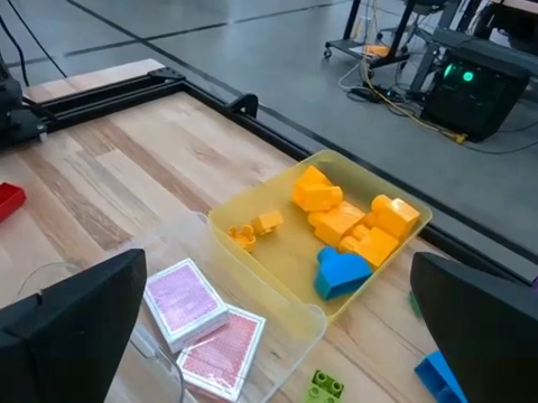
What does the arm have to do, in the gripper's frame, to bring its fingertips to the pink-backed card at pixel (x=215, y=362) (meters)? A rough figure will do. Just the number. Positive means right and up and forward.
(-0.04, -0.21, +0.18)
Does the yellow tray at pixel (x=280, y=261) lie closer than 0.82 m to the tips of the claw?
yes
